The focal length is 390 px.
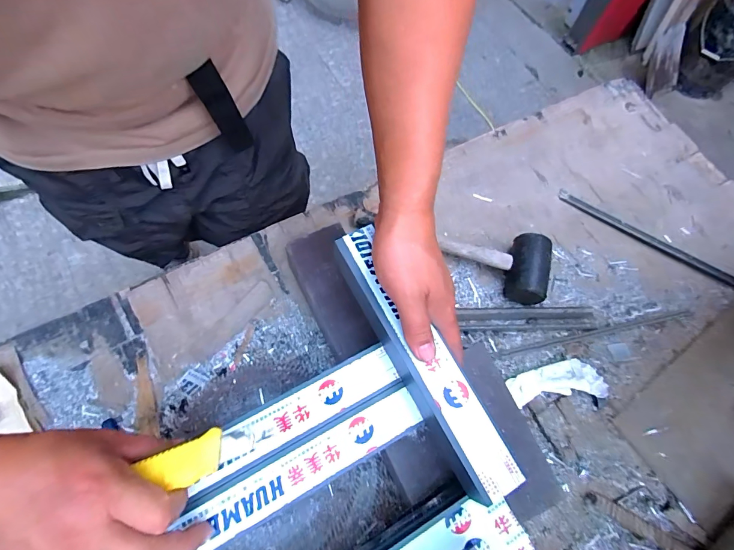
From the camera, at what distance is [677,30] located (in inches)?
59.97

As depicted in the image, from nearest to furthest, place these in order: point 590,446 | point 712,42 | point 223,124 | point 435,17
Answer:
point 435,17 → point 223,124 → point 590,446 → point 712,42

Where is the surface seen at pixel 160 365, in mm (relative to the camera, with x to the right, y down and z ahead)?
(-275, 120, 511)

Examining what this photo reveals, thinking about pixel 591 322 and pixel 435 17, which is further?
pixel 591 322

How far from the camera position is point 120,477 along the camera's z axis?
276 mm

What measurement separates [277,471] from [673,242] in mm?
717

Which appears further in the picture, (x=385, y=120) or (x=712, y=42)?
(x=712, y=42)

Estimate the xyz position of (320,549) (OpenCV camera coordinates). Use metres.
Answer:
(-0.056, 0.330, 0.463)

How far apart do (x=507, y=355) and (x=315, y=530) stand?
1.151ft

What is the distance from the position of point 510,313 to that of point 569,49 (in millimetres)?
1730

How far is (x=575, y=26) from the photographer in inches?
67.40

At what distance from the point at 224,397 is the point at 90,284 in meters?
1.007

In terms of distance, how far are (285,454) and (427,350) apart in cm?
16.0

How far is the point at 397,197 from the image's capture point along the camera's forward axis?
331 millimetres

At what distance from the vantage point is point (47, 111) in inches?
14.39

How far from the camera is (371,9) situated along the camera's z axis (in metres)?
0.317

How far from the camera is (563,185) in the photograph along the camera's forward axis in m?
0.676

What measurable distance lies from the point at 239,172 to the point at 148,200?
0.156 m

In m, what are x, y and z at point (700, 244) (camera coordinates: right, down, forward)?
(0.566, -0.052, 0.655)

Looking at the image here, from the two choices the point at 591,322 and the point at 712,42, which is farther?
the point at 712,42

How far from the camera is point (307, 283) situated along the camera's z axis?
48.9 centimetres

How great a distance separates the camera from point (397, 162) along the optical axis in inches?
12.98

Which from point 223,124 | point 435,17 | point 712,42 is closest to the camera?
point 435,17
